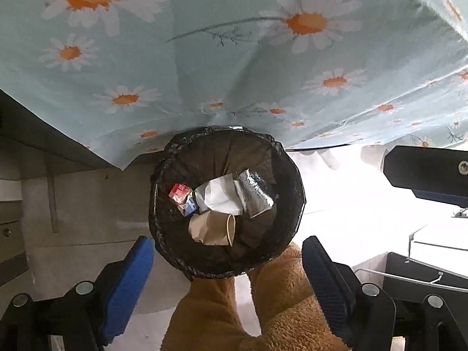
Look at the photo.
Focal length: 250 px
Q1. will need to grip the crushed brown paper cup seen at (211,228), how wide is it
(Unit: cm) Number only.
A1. 8.5

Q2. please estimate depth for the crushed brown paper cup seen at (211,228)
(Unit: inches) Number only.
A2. 17.2

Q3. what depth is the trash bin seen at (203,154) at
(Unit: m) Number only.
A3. 0.430

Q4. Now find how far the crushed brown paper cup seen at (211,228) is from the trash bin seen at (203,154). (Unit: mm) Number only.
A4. 133

